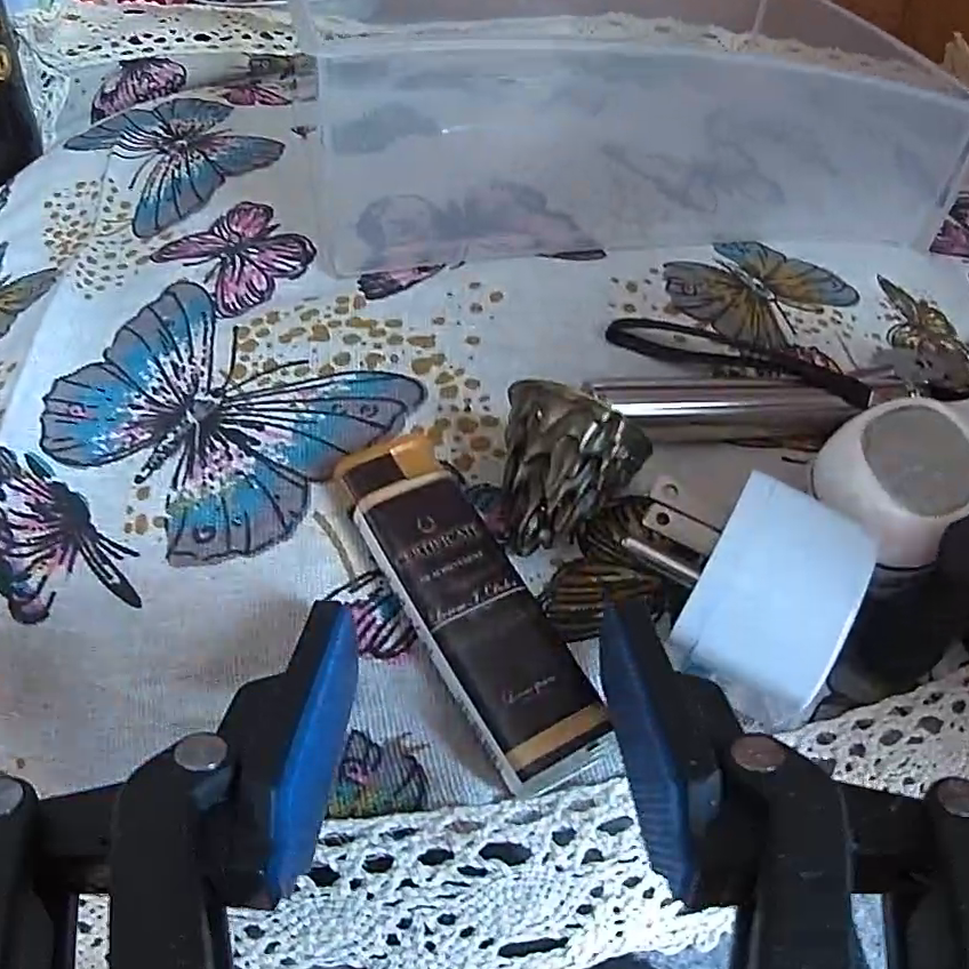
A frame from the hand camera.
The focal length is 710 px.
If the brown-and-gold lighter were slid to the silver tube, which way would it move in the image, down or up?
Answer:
up
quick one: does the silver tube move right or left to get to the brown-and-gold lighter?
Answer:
left
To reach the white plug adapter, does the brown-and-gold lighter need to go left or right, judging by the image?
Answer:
right
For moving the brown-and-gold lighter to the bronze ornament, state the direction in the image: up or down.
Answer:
up
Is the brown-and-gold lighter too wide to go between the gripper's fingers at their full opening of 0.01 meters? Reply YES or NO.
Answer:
YES.
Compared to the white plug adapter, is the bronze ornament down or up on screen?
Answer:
up
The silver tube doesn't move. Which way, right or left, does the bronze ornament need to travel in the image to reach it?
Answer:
right
